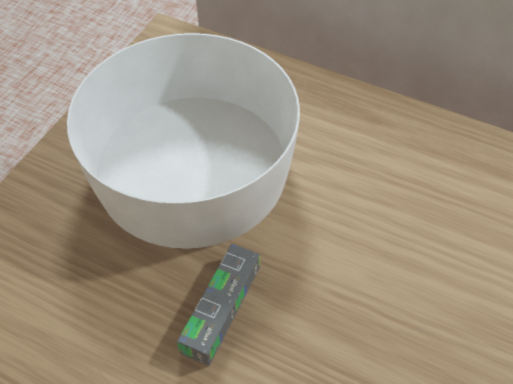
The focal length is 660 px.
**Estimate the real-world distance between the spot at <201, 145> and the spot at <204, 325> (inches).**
10.2 inches.

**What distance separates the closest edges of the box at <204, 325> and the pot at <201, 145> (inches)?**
0.7 inches.

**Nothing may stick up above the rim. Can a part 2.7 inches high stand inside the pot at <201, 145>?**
Yes.

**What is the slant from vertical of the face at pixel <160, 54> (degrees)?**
4°.

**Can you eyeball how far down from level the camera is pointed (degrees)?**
53°.

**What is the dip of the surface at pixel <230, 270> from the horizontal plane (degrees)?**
0°.

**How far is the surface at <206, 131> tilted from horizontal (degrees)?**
0°.

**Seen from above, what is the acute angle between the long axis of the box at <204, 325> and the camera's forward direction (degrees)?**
25°.

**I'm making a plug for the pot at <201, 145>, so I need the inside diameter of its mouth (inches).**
10.0 inches.

